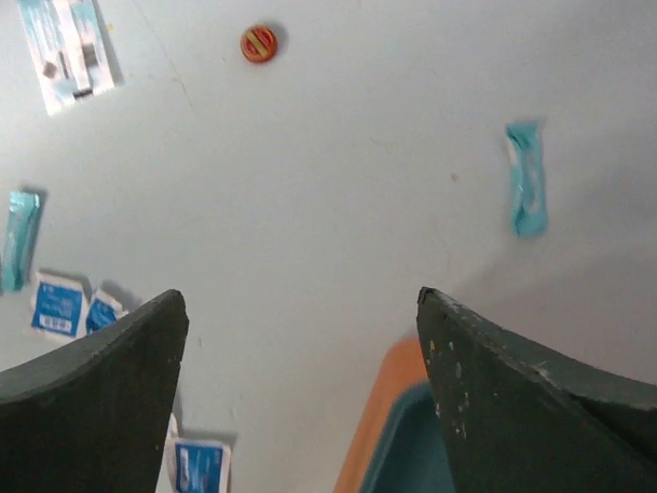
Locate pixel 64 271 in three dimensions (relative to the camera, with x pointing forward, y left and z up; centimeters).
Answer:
(34.1, 20.1, -1.9)

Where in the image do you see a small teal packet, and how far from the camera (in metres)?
(525, 178), 0.316 metres

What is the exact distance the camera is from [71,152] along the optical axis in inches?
13.48

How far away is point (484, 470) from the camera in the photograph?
0.319 ft

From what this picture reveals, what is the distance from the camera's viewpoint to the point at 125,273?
336 mm

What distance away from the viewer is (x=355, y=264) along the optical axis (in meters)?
0.32

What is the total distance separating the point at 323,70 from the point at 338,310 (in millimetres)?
169

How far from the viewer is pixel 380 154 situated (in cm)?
32.4

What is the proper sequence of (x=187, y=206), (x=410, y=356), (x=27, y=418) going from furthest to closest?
(x=187, y=206) > (x=410, y=356) > (x=27, y=418)

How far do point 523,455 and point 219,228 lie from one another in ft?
0.92

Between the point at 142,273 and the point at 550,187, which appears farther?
the point at 142,273

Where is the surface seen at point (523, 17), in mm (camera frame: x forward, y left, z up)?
(319, -132, 155)

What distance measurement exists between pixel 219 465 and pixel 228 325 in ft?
0.33

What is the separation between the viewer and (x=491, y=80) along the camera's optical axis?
1.049ft

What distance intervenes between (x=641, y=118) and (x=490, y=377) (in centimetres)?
29.9

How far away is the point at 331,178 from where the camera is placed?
0.33m

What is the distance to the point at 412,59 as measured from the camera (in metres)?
0.32

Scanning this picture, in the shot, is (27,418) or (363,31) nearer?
(27,418)
